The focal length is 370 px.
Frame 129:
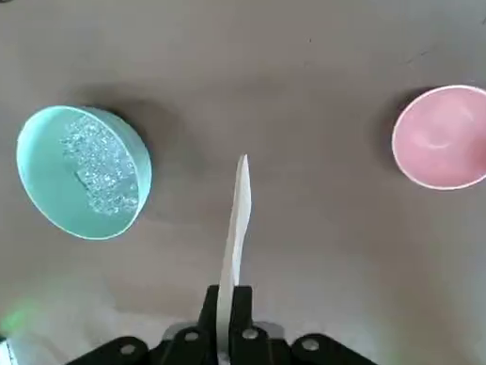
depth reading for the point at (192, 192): 58.4 centimetres.
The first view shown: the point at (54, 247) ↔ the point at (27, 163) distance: 24.8 centimetres.
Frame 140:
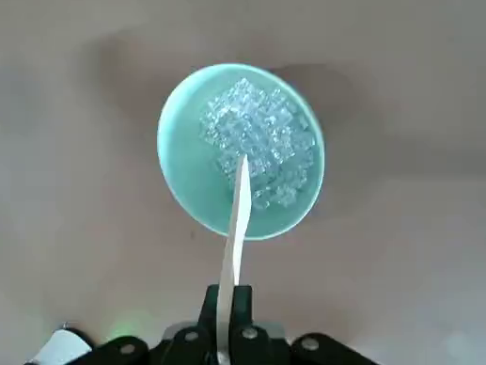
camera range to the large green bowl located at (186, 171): 45.7 centimetres.
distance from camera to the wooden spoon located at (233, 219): 19.6 centimetres.
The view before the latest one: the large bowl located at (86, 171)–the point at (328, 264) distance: 40.6 centimetres.
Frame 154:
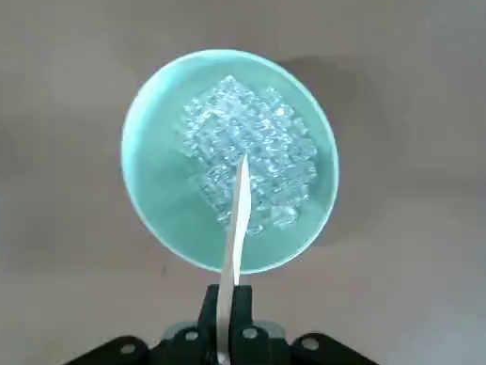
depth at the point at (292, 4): 35.2 centimetres.
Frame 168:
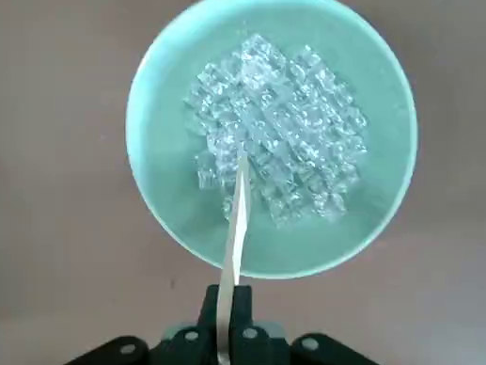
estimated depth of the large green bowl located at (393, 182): 24.0 centimetres.
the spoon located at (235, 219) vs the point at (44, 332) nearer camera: The spoon located at (235, 219).
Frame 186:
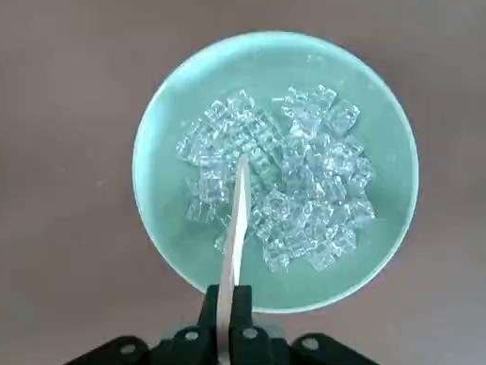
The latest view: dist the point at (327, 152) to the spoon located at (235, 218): 14.1 centimetres.
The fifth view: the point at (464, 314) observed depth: 34.9 centimetres.
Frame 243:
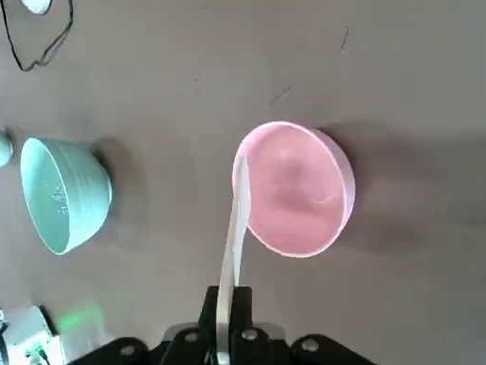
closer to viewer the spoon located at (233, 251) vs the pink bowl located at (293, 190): The spoon.
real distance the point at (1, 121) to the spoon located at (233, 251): 109.9 centimetres.
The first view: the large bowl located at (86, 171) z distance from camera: 57.6 centimetres.
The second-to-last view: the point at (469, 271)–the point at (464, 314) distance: 4.5 centimetres.
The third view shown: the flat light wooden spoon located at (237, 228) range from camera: 18.3 centimetres.
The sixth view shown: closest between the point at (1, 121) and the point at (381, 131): The point at (381, 131).
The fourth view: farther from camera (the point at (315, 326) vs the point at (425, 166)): The point at (315, 326).
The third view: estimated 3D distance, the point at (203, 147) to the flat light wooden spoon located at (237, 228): 20.8 centimetres.
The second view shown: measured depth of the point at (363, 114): 42.1 centimetres.
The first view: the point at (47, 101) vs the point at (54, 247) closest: The point at (47, 101).
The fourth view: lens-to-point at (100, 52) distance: 36.2 centimetres.
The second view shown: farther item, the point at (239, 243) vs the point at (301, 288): The point at (301, 288).
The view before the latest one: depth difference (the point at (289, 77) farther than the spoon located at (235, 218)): 9.6 centimetres.
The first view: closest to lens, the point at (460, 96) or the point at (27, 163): The point at (460, 96).
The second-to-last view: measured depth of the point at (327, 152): 29.6 centimetres.
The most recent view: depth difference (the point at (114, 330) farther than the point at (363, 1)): 49.2 centimetres.
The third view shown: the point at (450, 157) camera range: 34.7 centimetres.
